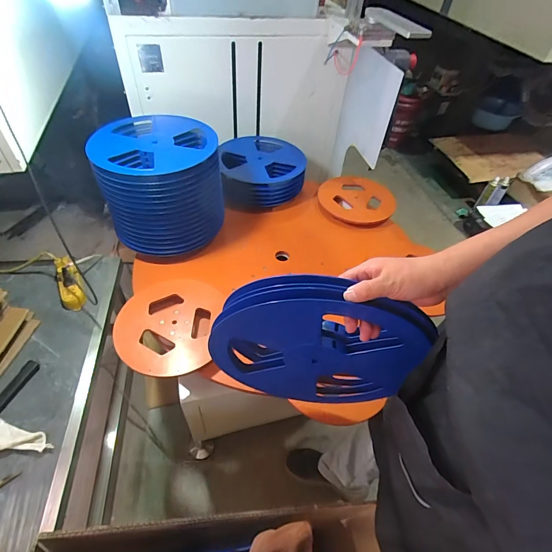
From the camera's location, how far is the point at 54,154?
1.442 m

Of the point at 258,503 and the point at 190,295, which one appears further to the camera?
the point at 258,503

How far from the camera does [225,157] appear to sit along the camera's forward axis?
3.755ft

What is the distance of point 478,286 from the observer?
27.6cm

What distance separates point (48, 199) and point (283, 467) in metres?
1.586

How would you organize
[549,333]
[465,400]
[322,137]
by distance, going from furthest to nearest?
[322,137] > [465,400] > [549,333]

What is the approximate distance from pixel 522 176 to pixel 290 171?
5.361 ft

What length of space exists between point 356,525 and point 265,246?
71.5 cm

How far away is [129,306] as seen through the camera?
32.38 inches

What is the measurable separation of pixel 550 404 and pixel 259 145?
1.176 metres

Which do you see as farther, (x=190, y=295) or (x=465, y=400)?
(x=190, y=295)

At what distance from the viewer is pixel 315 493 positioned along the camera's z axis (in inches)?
41.87

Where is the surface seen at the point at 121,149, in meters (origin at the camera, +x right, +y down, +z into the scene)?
(-0.372, -0.306, 0.822)

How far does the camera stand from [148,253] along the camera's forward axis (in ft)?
3.071

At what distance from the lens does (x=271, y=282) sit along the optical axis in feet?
1.376

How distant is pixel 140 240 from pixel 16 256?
1130 mm

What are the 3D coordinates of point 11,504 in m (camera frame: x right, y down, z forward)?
(-0.489, 0.422, 0.630)

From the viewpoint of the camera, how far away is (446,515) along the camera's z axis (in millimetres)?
337

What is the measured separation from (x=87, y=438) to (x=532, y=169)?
2544 mm

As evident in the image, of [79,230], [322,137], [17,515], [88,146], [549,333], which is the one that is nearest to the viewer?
[549,333]

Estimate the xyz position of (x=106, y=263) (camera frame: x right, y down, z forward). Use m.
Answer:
(-0.503, -0.037, 1.016)

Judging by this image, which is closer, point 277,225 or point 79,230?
point 277,225

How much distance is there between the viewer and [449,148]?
2352mm
